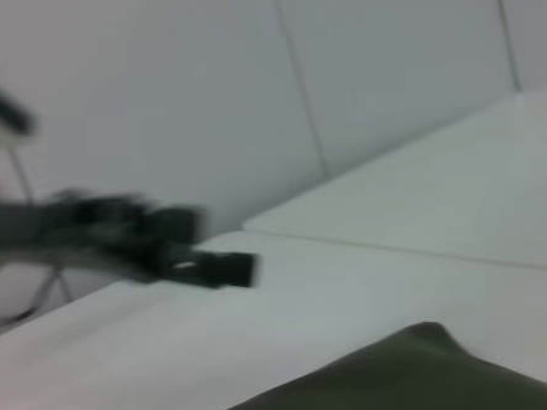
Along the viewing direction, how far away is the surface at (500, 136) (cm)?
The range from the camera to the surface at (500, 136) is 103.4 centimeters.
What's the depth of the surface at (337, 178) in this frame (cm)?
From the viewpoint of this photo, the surface at (337, 178) is 106.7 centimeters away.
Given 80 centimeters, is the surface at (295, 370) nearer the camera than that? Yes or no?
Yes
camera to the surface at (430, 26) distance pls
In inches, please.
The range from the camera to the surface at (430, 26) is 46.3 inches.
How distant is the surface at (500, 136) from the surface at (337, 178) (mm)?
The 3D distance between the surface at (337, 178) and the surface at (500, 136) comes to 232 millimeters.
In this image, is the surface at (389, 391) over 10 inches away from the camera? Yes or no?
Yes
